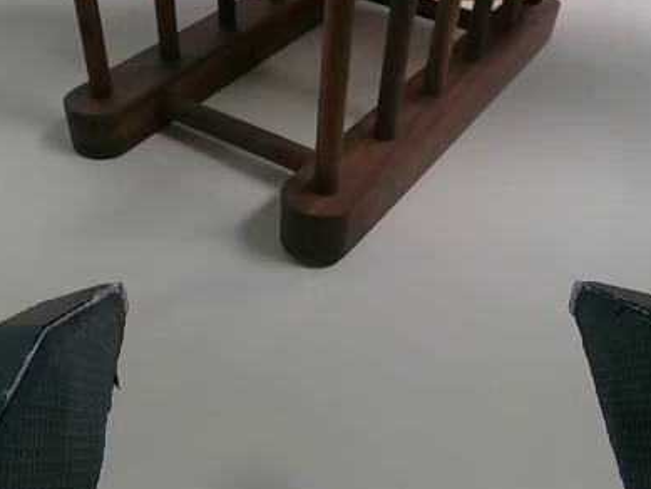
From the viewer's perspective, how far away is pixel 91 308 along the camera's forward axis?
0.282 feet

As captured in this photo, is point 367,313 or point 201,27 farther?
point 201,27

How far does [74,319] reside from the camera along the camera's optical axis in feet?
0.264

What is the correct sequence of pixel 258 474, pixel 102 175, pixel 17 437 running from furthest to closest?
pixel 102 175
pixel 258 474
pixel 17 437

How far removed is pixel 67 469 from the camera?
0.244 ft

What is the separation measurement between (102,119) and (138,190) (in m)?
0.029

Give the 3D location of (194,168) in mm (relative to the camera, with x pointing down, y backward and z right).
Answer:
(-28, -240, -48)

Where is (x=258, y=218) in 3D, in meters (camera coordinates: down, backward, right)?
(-0.009, -0.221, -0.023)

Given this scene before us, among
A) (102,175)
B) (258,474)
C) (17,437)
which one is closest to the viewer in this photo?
(17,437)

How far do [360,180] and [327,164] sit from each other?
0.016 m

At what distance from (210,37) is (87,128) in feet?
0.254

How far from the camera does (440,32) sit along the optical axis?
0.234 meters

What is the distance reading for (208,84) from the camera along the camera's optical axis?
27.2cm

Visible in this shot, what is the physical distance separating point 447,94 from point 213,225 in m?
0.105

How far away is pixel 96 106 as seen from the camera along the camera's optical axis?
233 mm

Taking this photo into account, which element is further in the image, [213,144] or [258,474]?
[213,144]

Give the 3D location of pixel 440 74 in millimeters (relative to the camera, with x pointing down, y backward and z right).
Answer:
(-62, -244, 42)

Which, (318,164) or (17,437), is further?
(318,164)

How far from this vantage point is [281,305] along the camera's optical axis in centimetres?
19.3

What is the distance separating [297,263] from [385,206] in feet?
0.121

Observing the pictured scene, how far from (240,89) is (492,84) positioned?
0.107 metres

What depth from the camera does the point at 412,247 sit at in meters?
0.216

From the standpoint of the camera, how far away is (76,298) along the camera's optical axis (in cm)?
8.7
